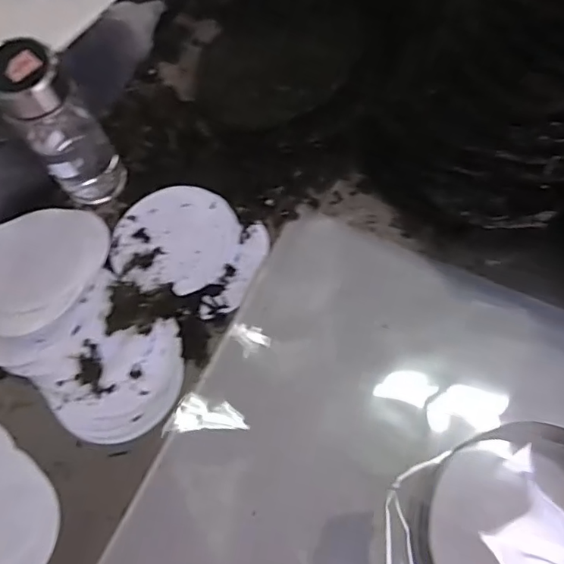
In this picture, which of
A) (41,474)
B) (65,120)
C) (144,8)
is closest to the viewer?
(41,474)

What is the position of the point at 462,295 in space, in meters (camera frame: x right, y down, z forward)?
(0.190, 0.014, 0.554)

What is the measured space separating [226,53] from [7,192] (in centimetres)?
29.1

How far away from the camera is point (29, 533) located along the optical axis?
46.9cm

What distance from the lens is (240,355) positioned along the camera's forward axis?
526mm

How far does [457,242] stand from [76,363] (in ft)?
1.286

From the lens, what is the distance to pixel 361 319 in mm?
532

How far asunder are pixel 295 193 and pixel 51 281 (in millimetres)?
265

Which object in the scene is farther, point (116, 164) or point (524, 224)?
point (116, 164)

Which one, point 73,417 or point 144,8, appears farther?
point 144,8

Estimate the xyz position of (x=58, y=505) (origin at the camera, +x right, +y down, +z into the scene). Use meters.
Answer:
(-0.194, 0.195, 0.478)

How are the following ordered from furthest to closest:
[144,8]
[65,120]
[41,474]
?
[144,8]
[65,120]
[41,474]

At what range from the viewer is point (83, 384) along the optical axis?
0.509 meters

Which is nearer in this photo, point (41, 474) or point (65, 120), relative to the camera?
point (41, 474)

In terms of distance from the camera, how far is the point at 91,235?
566mm

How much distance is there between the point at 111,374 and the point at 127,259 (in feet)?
0.401

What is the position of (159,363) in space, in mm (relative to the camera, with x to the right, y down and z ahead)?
(-116, 78, 518)

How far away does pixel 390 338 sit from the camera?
0.541m

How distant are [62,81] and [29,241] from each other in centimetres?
17.8

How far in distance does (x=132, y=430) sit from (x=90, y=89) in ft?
1.299

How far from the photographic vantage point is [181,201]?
580 mm

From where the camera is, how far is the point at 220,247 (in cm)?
56.3

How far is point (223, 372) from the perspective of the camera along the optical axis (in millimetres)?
521
